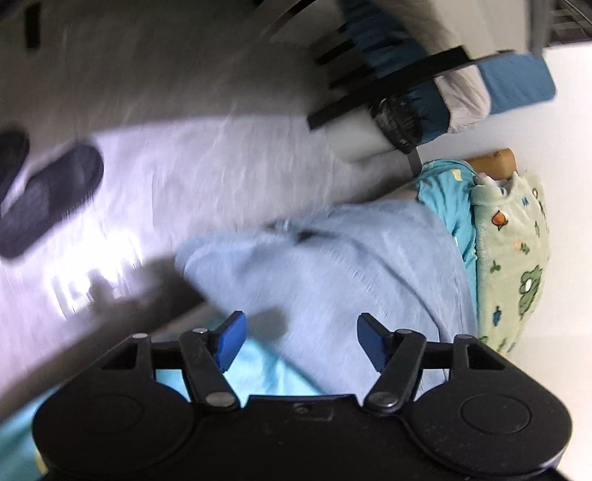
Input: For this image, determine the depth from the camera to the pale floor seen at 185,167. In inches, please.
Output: The pale floor seen at 185,167 lies at roughly 21.8 in from the camera.
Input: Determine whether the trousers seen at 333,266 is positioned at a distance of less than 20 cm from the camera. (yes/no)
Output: no
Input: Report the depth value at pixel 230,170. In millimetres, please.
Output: Along the camera's viewing axis, pixel 230,170 is 630 mm out.
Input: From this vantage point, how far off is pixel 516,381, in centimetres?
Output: In this image, the depth of pixel 516,381 is roughly 5.5 cm.
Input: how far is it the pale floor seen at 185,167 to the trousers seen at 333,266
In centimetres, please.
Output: The Euclidean distance from the pale floor seen at 185,167 to the trousers seen at 333,266 measures 44.5 cm.
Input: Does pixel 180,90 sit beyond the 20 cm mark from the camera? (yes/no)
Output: yes
